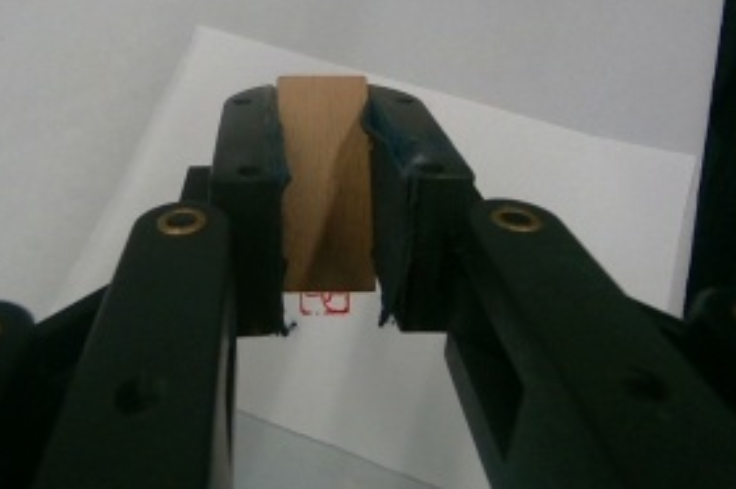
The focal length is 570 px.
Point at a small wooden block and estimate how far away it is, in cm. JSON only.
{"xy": [324, 201], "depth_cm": 10.2}
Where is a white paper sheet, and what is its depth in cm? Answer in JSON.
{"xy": [348, 382], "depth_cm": 14.3}
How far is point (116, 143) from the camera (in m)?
0.17
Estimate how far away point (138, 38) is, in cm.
18.1
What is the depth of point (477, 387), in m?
0.08
